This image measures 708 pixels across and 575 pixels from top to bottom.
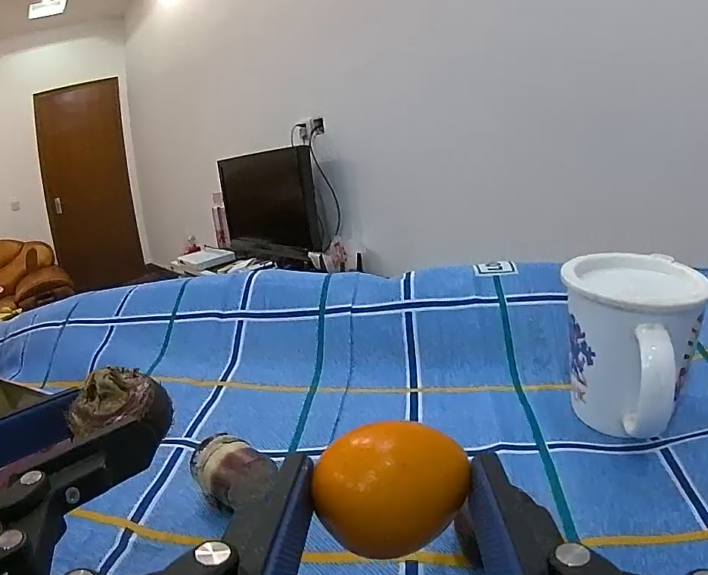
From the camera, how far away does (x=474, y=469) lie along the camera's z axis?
10.5 cm

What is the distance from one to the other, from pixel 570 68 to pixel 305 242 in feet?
4.05

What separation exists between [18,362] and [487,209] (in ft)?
4.17

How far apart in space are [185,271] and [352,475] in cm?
245.2

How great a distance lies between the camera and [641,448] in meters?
0.23

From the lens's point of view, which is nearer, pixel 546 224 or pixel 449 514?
pixel 449 514

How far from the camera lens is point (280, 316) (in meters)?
0.41

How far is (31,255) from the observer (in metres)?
3.18

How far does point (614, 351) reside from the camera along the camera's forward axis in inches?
8.96

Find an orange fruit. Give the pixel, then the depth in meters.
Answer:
[391,490], 0.098 meters

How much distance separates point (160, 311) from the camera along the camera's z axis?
1.450 ft

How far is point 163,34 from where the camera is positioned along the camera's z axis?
2934 millimetres

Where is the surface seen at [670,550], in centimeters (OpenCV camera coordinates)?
(14.4, 11.6, 15.0)

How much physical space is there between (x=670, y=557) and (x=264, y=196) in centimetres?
206.2

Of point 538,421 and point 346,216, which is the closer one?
point 538,421

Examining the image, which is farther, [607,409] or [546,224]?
[546,224]

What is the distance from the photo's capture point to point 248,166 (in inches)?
82.73

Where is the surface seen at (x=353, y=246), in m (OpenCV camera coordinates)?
(-0.002, -0.168, 1.896)
